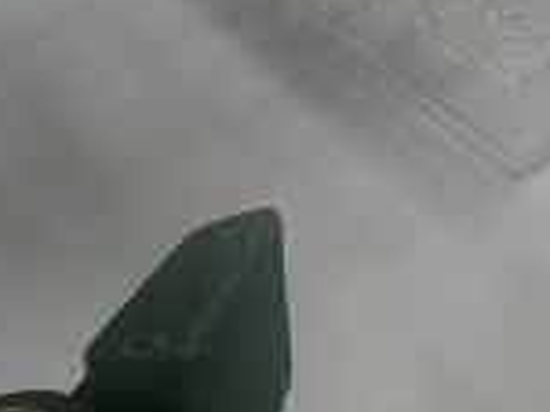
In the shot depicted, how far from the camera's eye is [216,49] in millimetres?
272

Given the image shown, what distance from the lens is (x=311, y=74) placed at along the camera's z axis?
0.252 m

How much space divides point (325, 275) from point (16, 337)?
8.2 cm

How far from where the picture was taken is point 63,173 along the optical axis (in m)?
0.256

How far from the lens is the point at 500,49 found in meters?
0.179

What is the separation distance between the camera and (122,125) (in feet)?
0.858

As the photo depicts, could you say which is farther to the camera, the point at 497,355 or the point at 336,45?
the point at 336,45

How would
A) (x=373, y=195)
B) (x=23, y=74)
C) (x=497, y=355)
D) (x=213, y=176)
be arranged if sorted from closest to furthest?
1. (x=497, y=355)
2. (x=373, y=195)
3. (x=213, y=176)
4. (x=23, y=74)

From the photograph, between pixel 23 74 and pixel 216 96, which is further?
pixel 23 74

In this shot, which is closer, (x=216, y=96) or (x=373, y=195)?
(x=373, y=195)

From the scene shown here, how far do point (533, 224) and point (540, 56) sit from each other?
0.138ft

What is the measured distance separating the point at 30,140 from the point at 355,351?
133 mm

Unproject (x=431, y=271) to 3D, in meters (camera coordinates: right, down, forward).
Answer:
(0.040, 0.016, 0.197)

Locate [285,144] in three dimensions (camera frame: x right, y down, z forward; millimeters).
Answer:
(4, -18, 238)

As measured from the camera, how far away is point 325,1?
0.871 ft

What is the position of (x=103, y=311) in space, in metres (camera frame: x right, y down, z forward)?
(-0.043, 0.028, 0.219)

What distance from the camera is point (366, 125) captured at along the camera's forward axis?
234 mm

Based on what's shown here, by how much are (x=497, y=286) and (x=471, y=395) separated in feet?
0.097

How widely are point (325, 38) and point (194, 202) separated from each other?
70 mm

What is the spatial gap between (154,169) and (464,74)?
0.311ft

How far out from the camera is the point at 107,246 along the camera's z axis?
23.3cm

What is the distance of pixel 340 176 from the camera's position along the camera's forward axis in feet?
0.736

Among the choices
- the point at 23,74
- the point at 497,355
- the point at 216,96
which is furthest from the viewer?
the point at 23,74
